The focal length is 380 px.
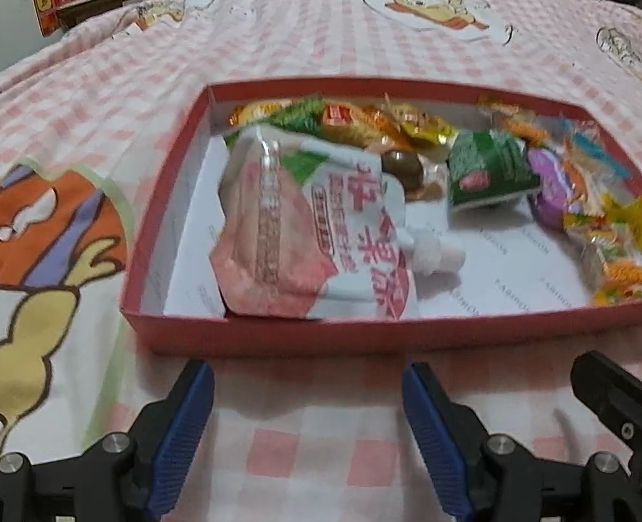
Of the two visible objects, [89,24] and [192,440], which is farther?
[89,24]

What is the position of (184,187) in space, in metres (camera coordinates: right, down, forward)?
(-0.071, -0.039, 0.187)

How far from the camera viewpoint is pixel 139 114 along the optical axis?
261 mm

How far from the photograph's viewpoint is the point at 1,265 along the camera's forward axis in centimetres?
15.1

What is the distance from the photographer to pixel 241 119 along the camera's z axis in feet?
0.685

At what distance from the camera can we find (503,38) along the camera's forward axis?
0.502 meters

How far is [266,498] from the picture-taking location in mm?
108

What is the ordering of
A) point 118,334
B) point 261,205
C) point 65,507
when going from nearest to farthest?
point 65,507
point 261,205
point 118,334

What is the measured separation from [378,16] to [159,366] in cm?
57.6

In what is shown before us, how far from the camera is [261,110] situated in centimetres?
21.0

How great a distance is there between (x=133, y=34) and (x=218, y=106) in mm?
445

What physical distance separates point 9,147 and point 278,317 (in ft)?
0.928

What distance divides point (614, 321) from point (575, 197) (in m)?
0.077

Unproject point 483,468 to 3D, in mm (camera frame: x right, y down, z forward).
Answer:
(36, 45, 70)

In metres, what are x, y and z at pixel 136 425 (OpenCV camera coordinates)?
(-0.045, 0.041, 0.080)

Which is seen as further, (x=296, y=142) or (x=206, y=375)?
(x=296, y=142)

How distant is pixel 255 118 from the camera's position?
8.06 inches

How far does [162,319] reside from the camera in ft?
0.378

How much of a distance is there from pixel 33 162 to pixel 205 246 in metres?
0.157

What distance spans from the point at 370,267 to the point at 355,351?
0.103 ft

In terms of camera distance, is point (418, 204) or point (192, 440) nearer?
point (192, 440)

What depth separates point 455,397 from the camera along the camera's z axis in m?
0.131

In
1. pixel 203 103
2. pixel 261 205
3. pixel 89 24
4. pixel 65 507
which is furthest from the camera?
pixel 89 24
